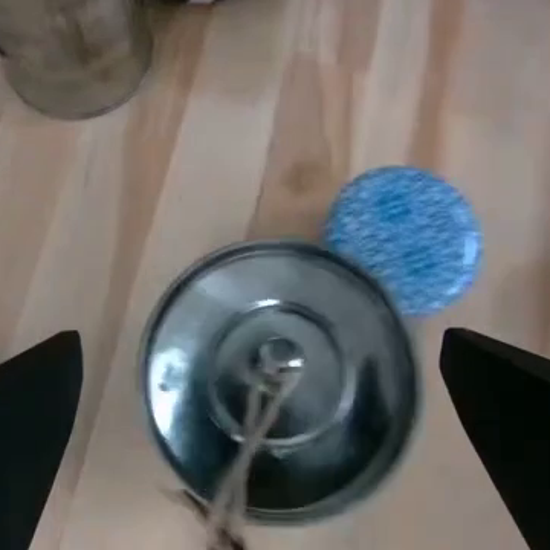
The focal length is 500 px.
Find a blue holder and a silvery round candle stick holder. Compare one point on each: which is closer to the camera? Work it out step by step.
Blue holder: at (401, 229), depth ≈ 19.0 cm
Silvery round candle stick holder: at (280, 401), depth ≈ 13.1 cm
Compare the depths: 13.1 < 19.0
Answer: silvery round candle stick holder
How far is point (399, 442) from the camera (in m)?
0.127
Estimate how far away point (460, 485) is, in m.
0.205
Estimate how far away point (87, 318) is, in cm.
22.1
